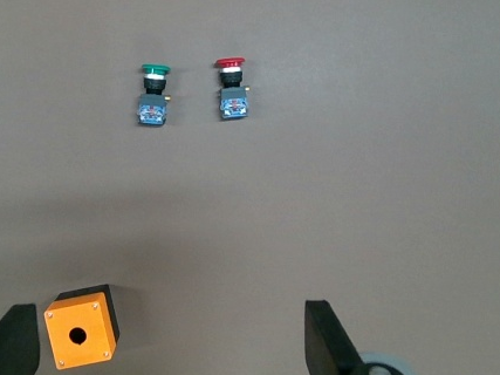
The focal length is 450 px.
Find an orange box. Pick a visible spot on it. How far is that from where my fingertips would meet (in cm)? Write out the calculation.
Where the fingertips would meet: at (171, 309), depth: about 16.4 cm
Orange box: at (80, 319), depth: about 57.1 cm
Ahead = object depth - fingertip depth = 57.1 - 16.4 = 40.7 cm
Right of the fingertips: about -14.3 cm
Down from the fingertips: about 16.1 cm
Straight-line distance = sqrt(ahead^2 + right^2 + down^2) = sqrt(40.7^2 + (-14.3)^2 + 16.1^2) = 46.0 cm
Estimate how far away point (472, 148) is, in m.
0.618
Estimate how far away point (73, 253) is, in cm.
63.0
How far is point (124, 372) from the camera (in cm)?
64.1
